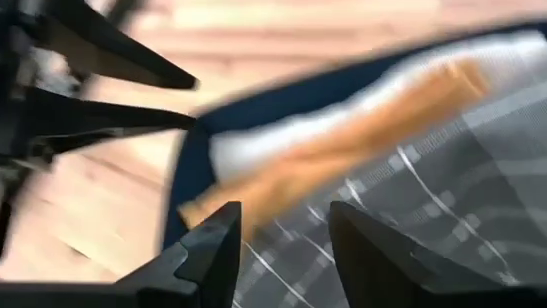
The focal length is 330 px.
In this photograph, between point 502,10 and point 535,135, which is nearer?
point 535,135

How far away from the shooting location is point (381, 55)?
239mm

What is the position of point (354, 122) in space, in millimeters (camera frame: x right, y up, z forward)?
(54, 21, 222)

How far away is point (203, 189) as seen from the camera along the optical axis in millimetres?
284

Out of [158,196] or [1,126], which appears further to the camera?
[158,196]

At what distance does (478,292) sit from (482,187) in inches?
5.85

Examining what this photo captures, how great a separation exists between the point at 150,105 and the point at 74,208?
19.8 centimetres

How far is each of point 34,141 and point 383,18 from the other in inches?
15.88

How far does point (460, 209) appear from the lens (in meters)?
0.18

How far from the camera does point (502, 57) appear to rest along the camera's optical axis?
0.20m

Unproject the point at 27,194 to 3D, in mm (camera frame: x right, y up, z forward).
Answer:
(-432, -71, 543)

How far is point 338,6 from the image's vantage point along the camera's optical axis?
451 mm

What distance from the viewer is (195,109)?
0.47 metres

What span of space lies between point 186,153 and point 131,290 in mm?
254

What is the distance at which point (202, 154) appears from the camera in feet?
0.96

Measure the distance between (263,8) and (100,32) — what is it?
1.326ft

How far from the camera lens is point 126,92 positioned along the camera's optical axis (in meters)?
0.56

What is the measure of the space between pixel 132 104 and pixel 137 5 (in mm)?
270

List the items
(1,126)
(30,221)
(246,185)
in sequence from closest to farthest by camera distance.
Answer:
1. (1,126)
2. (246,185)
3. (30,221)

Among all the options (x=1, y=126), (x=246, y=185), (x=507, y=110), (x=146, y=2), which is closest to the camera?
(x=1, y=126)

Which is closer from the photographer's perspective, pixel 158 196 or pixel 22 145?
pixel 22 145

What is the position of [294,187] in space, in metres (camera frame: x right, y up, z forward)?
(0.015, -0.025, 0.239)

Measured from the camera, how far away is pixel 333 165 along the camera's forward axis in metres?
0.22
